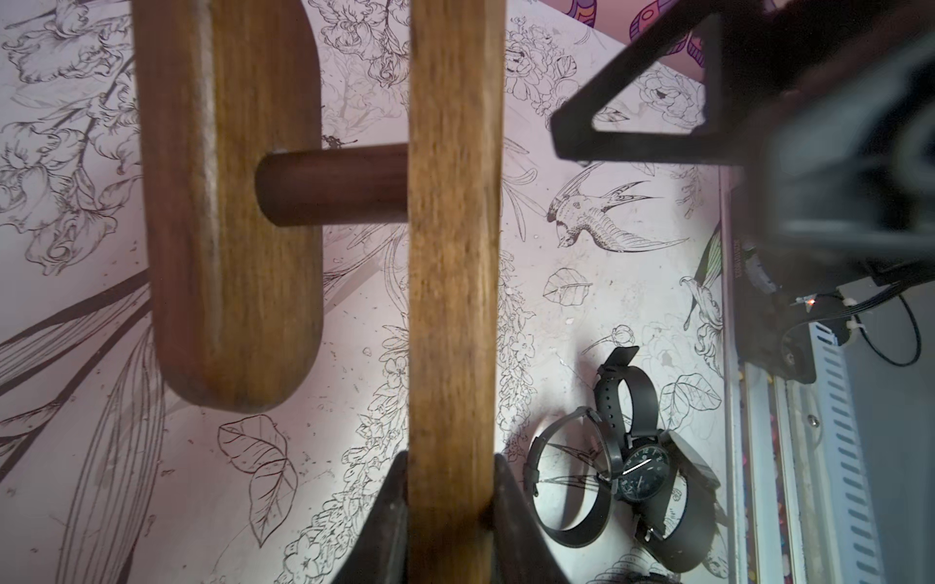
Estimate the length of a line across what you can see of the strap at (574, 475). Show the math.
Real size ≈ 5.8 cm
Opposite edges: (526, 462), (609, 485)
Size in the image = √((609 − 526)² + (485 − 462)²) = 86 px
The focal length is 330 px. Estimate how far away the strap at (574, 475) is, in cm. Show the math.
Depth = focal length × real size ÷ size in the image = 330 × 5.8 ÷ 86 = 22.3 cm
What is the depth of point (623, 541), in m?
0.22
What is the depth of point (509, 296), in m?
0.27
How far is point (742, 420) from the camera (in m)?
0.27
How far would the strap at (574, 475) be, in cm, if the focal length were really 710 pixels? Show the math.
Depth = focal length × real size ÷ size in the image = 710 × 5.8 ÷ 86 = 47.9 cm
